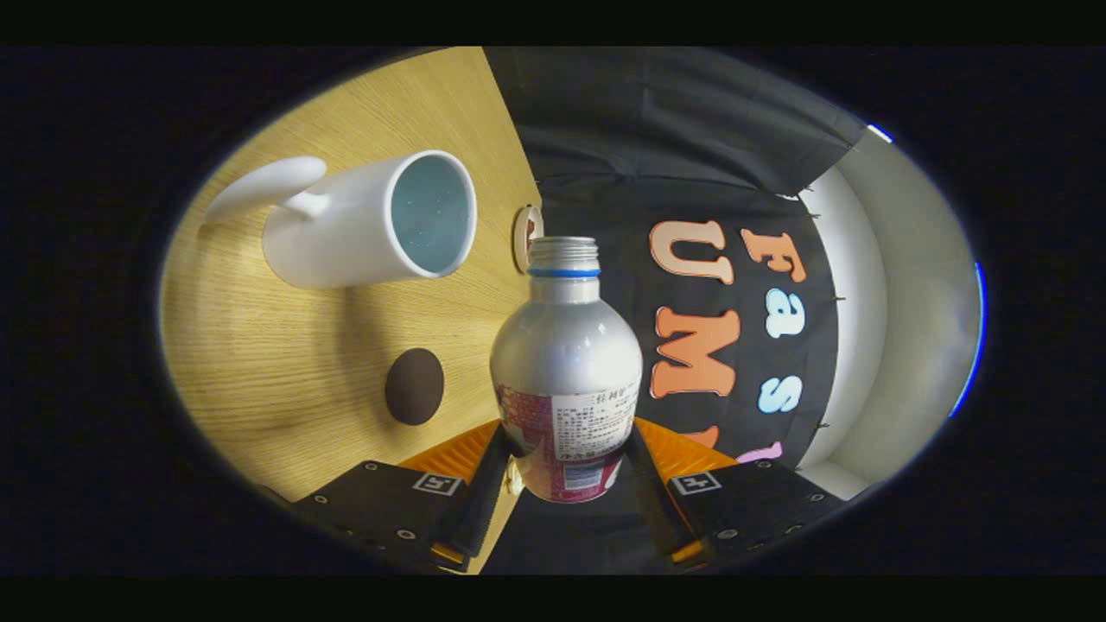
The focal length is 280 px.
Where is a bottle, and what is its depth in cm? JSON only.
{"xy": [566, 351], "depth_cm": 9.8}
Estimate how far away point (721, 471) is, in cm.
7.1
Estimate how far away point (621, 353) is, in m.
0.10
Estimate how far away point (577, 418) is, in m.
0.10
